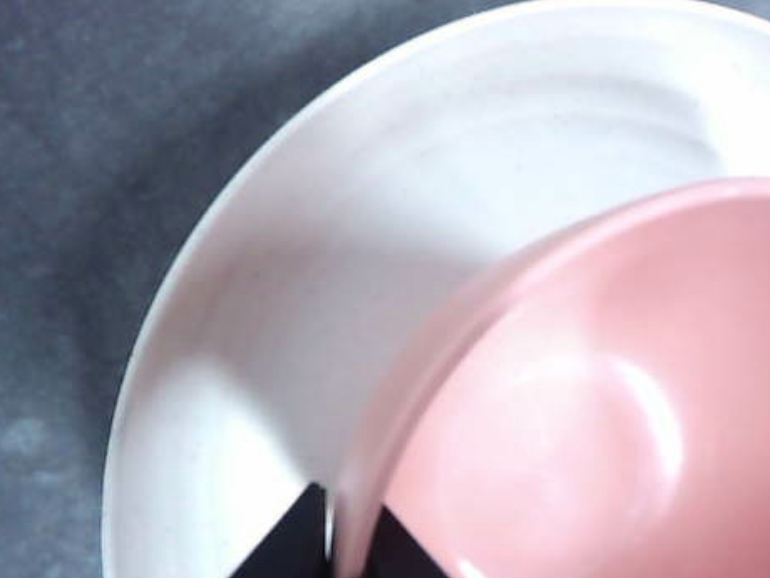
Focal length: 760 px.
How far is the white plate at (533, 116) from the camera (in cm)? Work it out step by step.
Physical size: about 15.3 cm
Edge pixels: (107, 457), (768, 23)
Size in the image = sqrt((768 - 107)^2 + (457 - 23)^2) = 791 px
Depth = focal length * physical size / size in the image = 760 * 15.3 / 791 = 14.7 cm
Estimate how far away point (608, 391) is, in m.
0.168
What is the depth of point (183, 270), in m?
0.141
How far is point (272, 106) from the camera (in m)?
0.161
